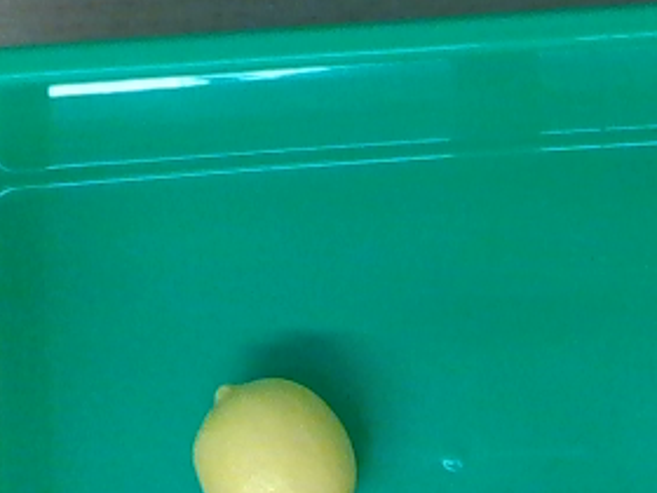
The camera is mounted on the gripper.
The distance between the lens and point (x=604, y=57) is 429 mm.
Seen from the camera, point (x=306, y=85) lies at a depth of 455 mm.
Checking the lemon at pixel (x=275, y=466) against the green bin at pixel (x=416, y=41), the one with less depth is the green bin.
From the viewpoint of this photo, point (x=92, y=36) is 569 mm away.
Depth-wise, point (x=73, y=287) exceeds point (x=517, y=92) by 90 mm.
Seen from the camera, point (x=212, y=142) lies at a depth of 535 mm.
